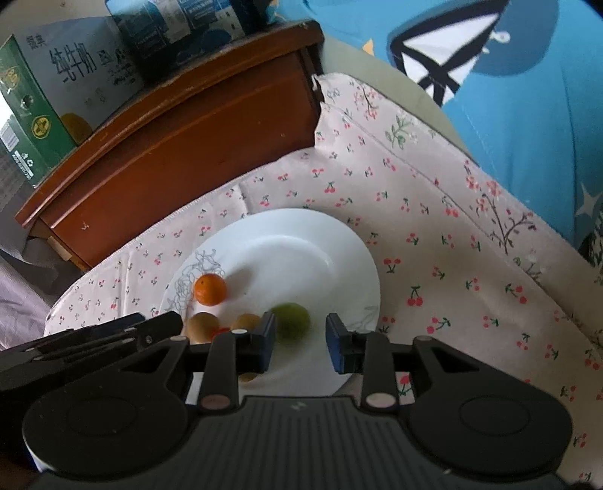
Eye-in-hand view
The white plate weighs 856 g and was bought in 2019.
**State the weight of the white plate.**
The white plate weighs 856 g.

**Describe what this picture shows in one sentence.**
A black gripper is positioned over a white plate holding several small round fruit-like items, on a pale cloth printed with red cherries, with boxes on a brown wooden piece of furniture behind it.

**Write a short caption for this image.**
Gripper reaching toward fruit on a plate

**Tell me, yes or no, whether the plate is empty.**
No, it holds several items.

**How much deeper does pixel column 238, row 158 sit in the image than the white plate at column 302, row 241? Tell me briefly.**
Estimated 9.0 cm.

